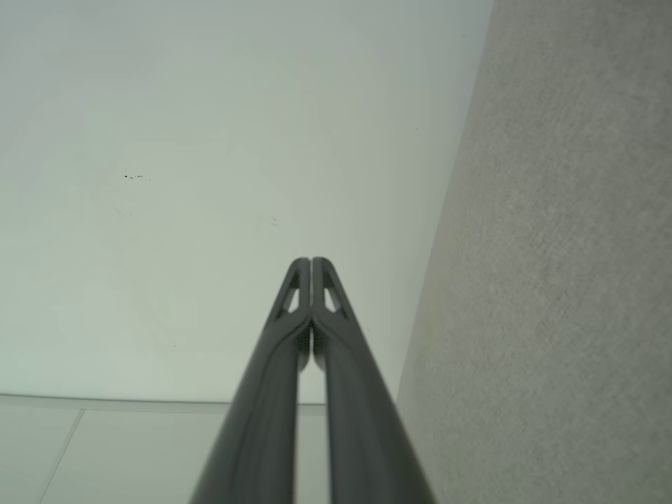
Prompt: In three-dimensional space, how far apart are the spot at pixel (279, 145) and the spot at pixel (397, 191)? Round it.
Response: ~7 inches

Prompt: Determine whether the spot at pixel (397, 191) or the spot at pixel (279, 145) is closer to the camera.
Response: That's the spot at pixel (279, 145).

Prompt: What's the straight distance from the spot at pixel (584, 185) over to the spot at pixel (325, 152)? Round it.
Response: approx 13 inches

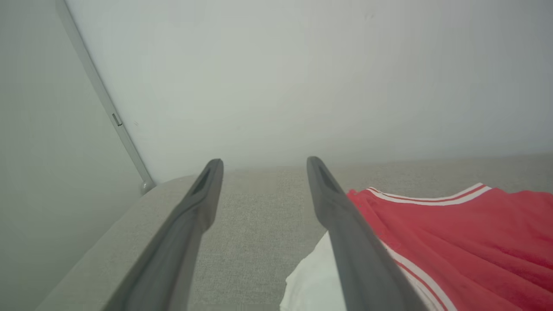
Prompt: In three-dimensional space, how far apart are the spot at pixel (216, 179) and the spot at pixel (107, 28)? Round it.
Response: ~24 inches

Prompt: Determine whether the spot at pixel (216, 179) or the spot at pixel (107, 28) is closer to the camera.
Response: That's the spot at pixel (216, 179).

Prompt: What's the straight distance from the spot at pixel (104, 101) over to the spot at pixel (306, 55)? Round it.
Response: approx 21 inches

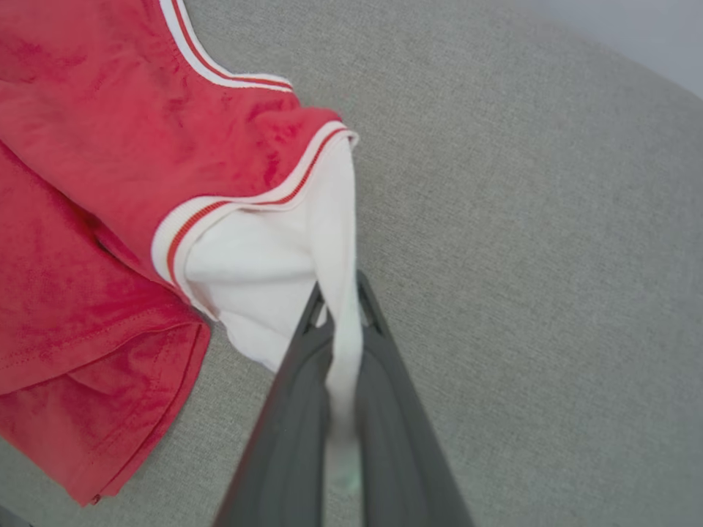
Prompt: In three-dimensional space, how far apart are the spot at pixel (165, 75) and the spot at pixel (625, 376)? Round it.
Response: ~14 inches

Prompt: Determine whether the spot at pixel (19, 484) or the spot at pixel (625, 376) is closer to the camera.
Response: That's the spot at pixel (19, 484).

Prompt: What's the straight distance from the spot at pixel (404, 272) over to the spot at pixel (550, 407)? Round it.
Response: approx 5 inches

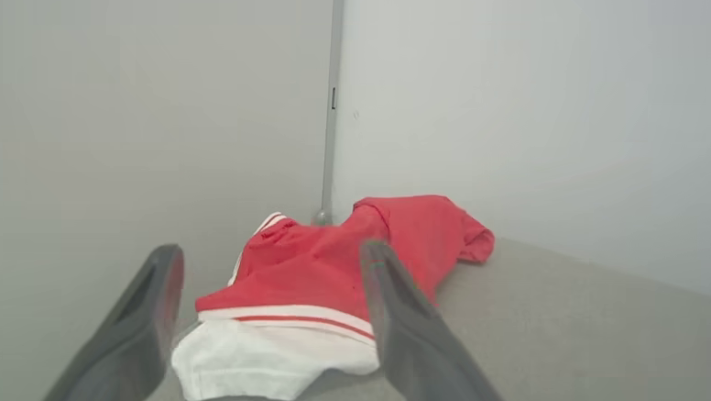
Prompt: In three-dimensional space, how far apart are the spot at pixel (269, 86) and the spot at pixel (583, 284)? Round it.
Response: ~19 inches

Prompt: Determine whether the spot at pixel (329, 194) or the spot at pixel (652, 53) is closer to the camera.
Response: That's the spot at pixel (652, 53).

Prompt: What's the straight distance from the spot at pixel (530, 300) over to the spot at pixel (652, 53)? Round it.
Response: approx 15 inches

